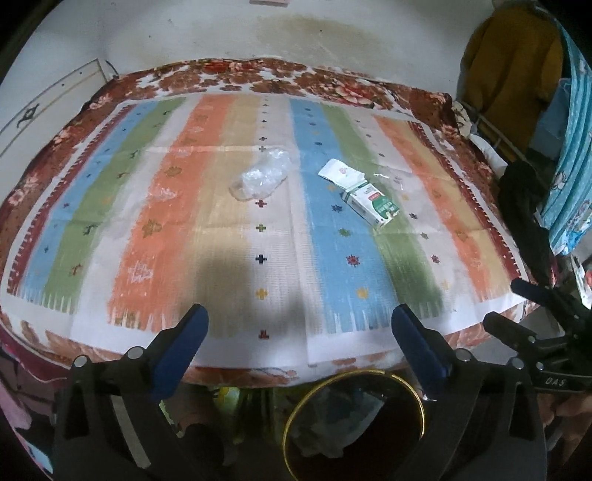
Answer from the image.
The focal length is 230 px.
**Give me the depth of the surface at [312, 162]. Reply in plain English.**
It's 49.8 cm away.

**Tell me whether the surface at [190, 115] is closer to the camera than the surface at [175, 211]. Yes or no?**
no

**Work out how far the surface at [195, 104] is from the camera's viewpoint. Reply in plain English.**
Depth: 61.2 cm.

